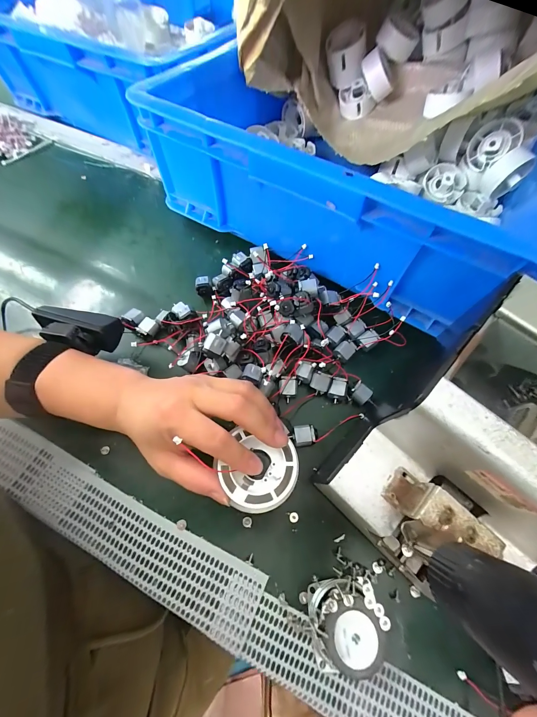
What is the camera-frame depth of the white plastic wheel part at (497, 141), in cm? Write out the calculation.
Opposite edges: (464, 161), (520, 122)
Real span across the view ≈ 8.7 cm
Span in pixels = √((520 − 464)² + (161 − 122)²) = 68 px
Focal length ≈ 280 px
Distance from the camera = focal length × real span ÷ span in pixels = 280 × 8.7 ÷ 68 = 35.8 cm
